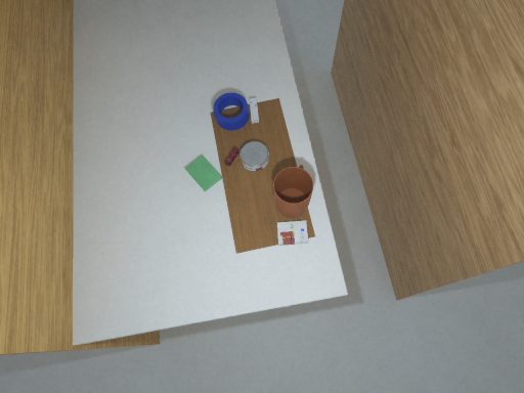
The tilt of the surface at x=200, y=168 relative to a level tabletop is 0°.
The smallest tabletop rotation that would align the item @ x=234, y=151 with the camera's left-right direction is 61°.
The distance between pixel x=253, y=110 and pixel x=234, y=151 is 15.1 cm.
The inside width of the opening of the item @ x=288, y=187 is 9.6 cm.
